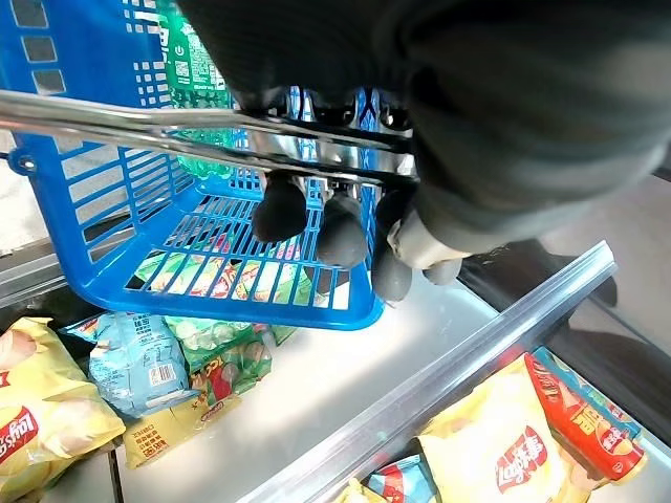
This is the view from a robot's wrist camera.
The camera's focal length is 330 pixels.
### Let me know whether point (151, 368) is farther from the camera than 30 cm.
Yep

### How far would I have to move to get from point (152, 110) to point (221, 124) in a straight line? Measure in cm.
1.9 cm or so.

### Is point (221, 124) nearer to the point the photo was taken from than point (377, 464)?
Yep

